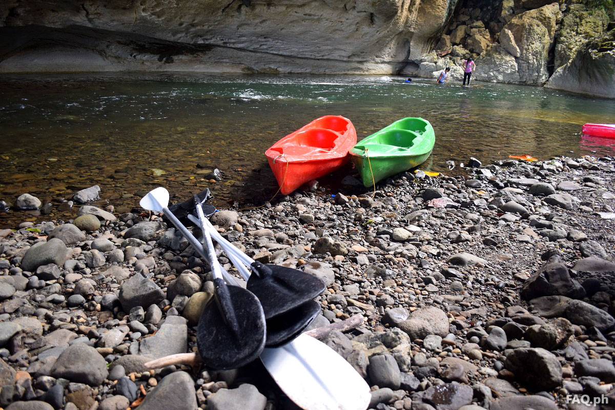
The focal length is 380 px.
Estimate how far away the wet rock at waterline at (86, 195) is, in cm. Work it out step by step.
Edge pixels: (73, 199), (100, 190)
Physical span ≈ 27.6 cm
Span in pixels = √((100 - 73)² + (199 - 190)²) = 28 px
Distance from the camera = focal length × physical span / span in pixels = 380 × 27.6 / 28 = 374.6 cm
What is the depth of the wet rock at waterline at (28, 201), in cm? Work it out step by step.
Edge pixels: (14, 202), (41, 203)
Physical span ≈ 24.4 cm
Span in pixels = √((41 - 14)² + (203 - 202)²) = 27 px
Distance from the camera = focal length × physical span / span in pixels = 380 × 24.4 / 27 = 343.4 cm
